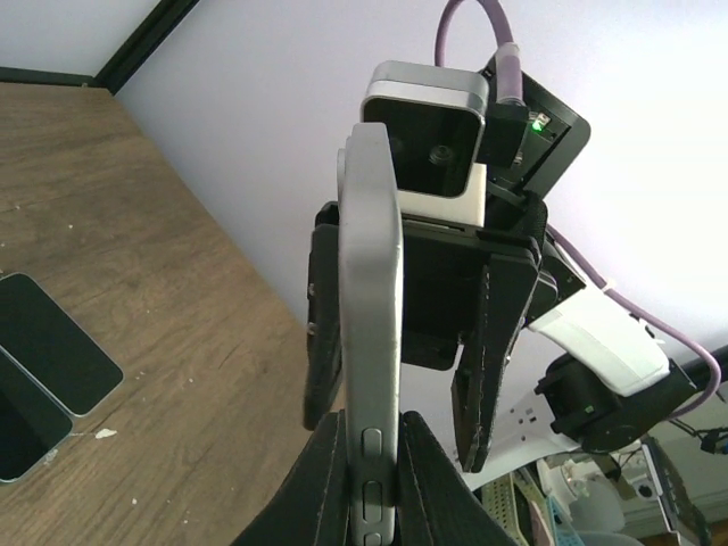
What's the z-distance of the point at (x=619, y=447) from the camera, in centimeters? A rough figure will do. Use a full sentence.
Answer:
The estimated depth of the point at (x=619, y=447) from the camera is 44 centimeters.
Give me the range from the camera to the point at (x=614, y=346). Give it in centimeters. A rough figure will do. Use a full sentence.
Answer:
The distance from the camera to the point at (x=614, y=346) is 38 centimeters.
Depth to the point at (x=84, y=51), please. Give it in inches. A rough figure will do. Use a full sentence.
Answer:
The camera sees the point at (x=84, y=51) at a depth of 27 inches.
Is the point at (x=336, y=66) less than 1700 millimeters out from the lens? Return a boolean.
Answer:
True
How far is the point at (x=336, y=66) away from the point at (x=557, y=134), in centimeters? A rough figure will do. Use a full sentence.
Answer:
The distance of the point at (x=336, y=66) from the point at (x=557, y=134) is about 58 centimeters.
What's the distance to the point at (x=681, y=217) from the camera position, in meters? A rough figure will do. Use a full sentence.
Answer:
In this image, the depth of the point at (x=681, y=217) is roughly 0.70 meters.
